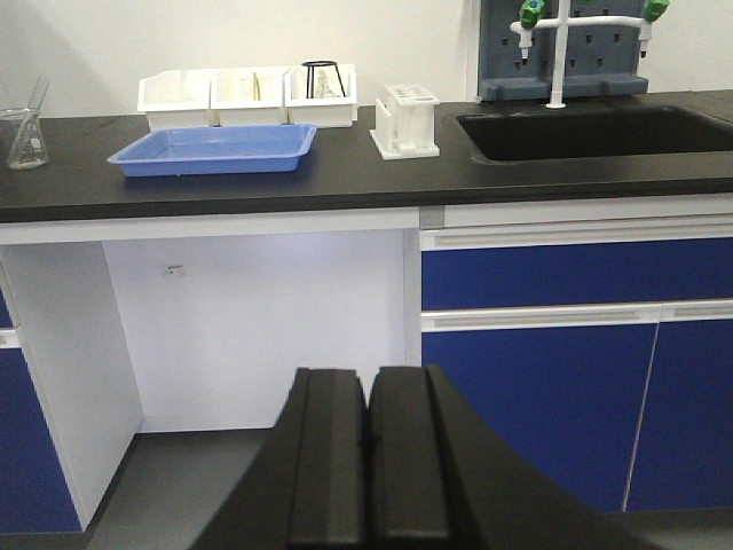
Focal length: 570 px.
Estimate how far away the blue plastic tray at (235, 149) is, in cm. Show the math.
Real span ≈ 33.2 cm
Edges: (114, 153), (309, 147)
Span in the image = sqrt((309 - 114)^2 + (153 - 147)^2) = 195 px
Depth = focal length * real span / span in the image = 570 * 33.2 / 195 = 97.0 cm
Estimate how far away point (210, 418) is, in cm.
144.8
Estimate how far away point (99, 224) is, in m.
0.847
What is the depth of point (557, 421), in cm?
102.1
